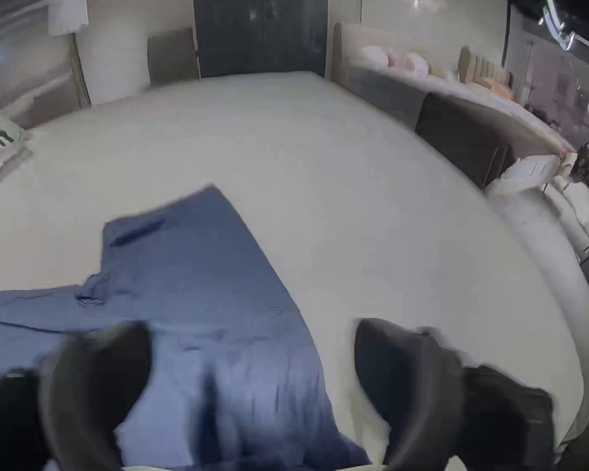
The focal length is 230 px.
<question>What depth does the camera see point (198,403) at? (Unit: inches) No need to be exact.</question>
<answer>~5 inches.</answer>
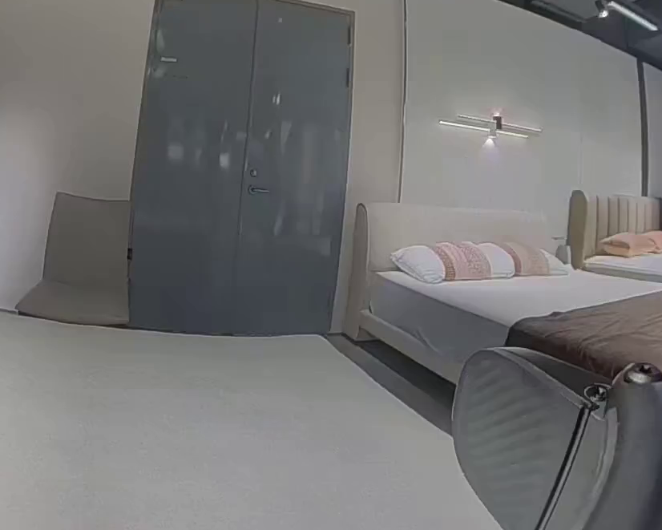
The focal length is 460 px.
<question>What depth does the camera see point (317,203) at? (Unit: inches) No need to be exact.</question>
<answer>~122 inches.</answer>
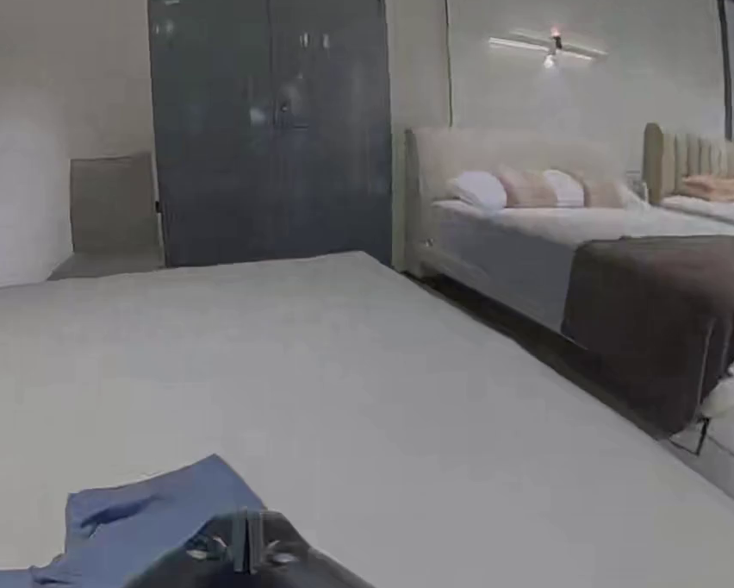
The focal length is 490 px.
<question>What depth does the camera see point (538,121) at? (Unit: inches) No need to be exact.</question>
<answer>~131 inches.</answer>
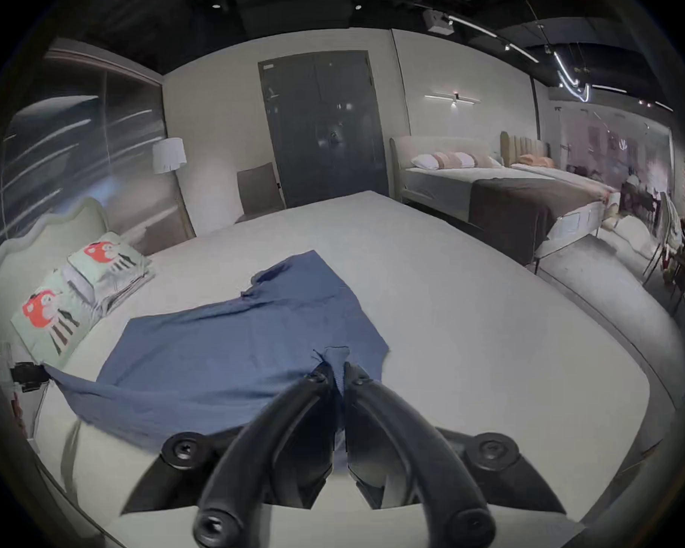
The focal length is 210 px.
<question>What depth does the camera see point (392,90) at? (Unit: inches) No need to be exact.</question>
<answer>~84 inches.</answer>
